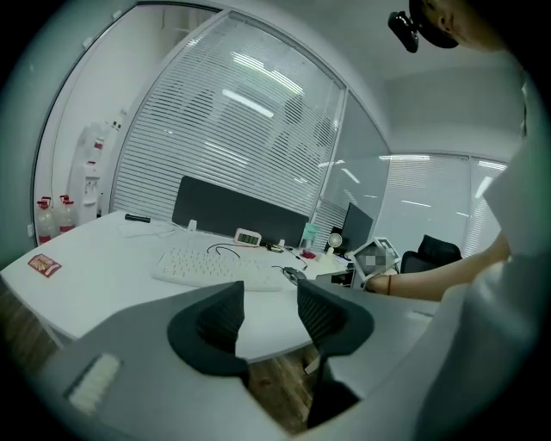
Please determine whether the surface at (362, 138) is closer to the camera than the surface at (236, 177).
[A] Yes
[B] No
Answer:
[B]
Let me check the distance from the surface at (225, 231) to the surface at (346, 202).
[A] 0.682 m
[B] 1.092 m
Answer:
[B]
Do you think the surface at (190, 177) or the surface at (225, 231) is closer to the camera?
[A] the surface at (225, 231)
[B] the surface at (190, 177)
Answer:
[B]
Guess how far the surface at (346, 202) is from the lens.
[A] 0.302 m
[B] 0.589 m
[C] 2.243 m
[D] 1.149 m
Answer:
[D]
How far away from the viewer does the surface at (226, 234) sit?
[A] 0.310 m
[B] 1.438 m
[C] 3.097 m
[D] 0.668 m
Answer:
[D]
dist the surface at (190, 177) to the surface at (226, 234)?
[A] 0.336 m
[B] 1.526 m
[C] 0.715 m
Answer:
[A]
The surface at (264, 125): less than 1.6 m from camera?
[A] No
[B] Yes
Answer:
[B]
